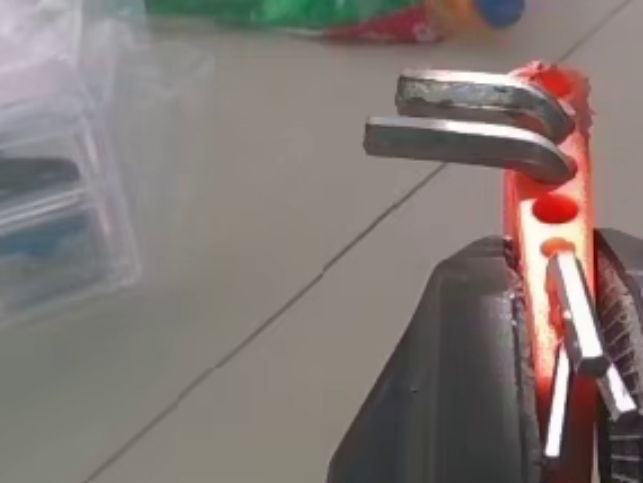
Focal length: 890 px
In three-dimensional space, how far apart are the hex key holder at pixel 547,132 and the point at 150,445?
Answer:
Approximately 24.9cm.
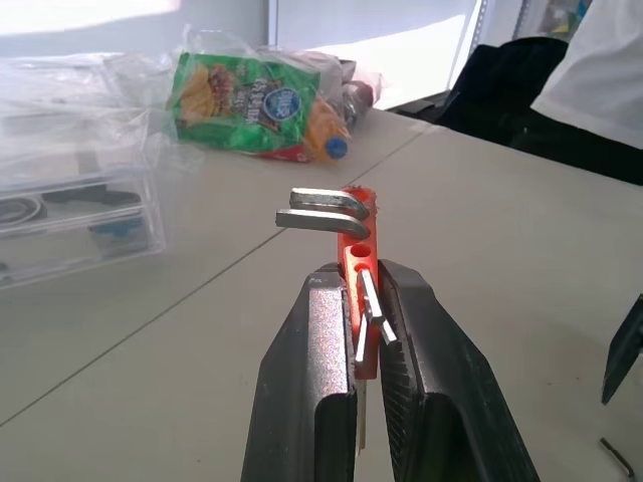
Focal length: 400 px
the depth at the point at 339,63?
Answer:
Approximately 61.7cm.
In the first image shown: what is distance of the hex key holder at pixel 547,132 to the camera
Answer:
Approximately 8.5cm.
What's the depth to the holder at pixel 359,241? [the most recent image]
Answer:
Approximately 9.1cm.
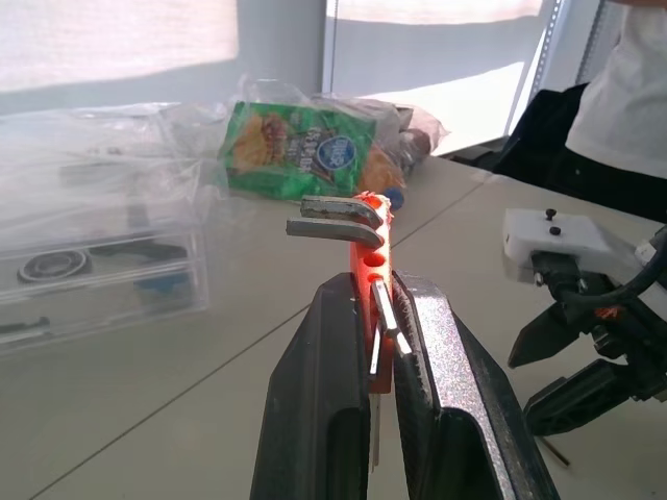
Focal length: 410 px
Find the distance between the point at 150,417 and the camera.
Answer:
Approximately 25.3cm.
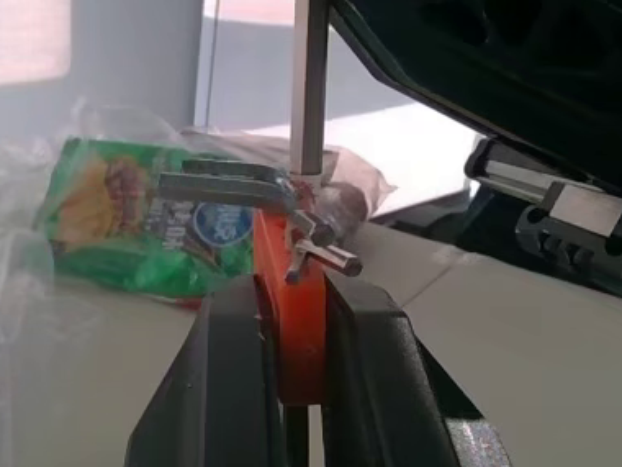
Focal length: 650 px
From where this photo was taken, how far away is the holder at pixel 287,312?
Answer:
Approximately 8.3cm.
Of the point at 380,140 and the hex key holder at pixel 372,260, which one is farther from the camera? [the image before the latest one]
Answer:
The point at 380,140.
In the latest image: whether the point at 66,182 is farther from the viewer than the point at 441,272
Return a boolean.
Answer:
False
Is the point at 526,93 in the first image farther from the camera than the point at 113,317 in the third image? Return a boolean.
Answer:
False
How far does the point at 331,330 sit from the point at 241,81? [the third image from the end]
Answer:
Approximately 54.1cm.
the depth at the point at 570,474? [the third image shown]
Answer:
Approximately 23.7cm.
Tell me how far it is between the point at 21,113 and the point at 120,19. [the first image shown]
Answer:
Approximately 6.0cm.
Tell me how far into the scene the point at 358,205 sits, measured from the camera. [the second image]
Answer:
Approximately 9.0cm.
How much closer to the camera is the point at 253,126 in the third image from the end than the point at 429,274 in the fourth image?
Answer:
11.9cm.
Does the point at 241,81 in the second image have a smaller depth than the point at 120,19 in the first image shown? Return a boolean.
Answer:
False
